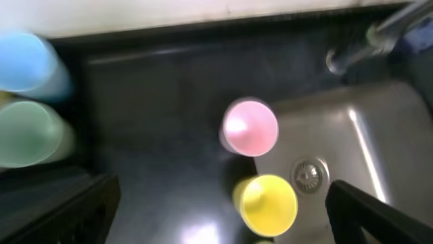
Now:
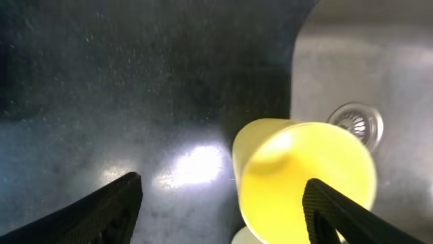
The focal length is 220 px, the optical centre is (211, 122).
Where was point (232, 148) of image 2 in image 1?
[227, 200]
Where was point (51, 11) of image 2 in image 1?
[122, 149]
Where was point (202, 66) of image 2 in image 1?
[201, 159]
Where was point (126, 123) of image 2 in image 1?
[167, 199]
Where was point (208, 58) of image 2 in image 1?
[204, 154]
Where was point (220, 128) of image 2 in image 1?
[218, 190]
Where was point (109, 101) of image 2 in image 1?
[156, 189]
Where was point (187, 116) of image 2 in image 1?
[199, 187]
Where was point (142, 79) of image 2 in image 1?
[171, 173]
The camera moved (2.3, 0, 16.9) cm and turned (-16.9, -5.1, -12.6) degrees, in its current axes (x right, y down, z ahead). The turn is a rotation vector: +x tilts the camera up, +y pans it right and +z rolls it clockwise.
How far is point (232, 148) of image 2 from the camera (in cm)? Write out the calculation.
Match in image 1: (227, 200)
Lens distortion: small
With the camera's turn undone = (227, 200) rotated by (16.9, 5.1, 12.6) degrees = (236, 136)
Parallax in y = 136 - 148 = -12 px
Pixels from centre = 136 - 122 = 14 px
Depth = (focal length * move down - pixels from centre * move ahead) / parallax = (220 * 0 - 14 * 16.9) / (-12) = (0 - 236.6) / (-12) = -236.6 / (-12) = 19.7 cm
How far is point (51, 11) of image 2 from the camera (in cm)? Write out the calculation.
Match in image 1: (122, 149)
Lens distortion: small
With the camera's turn undone = (122, 149) rotated by (16.9, 5.1, 12.6) degrees = (146, 66)
Parallax in x = 146 - 51 = 95 px
Pixels from centre = 146 - 211 = -65 px
Depth = (focal length * move right - pixels from centre * move ahead) / parallax = (220 * 2.3 - (-65) * 16.9) / 95 = (506 - (-1098.5)) / 95 = 1604.5 / 95 = 16.9 cm
